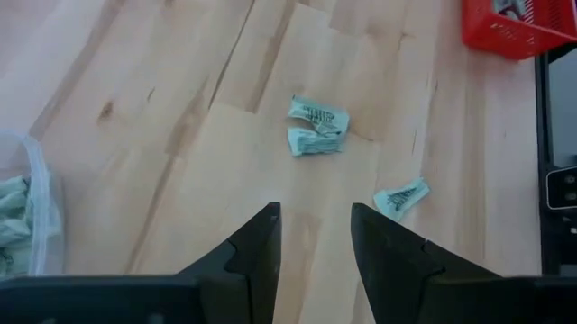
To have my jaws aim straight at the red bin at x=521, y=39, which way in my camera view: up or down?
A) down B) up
B
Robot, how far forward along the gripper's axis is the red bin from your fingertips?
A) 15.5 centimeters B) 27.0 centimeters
B
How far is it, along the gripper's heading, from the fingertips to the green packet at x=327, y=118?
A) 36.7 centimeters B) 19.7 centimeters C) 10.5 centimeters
B
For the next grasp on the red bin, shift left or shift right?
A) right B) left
A
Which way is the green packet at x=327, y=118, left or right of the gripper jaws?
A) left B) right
B
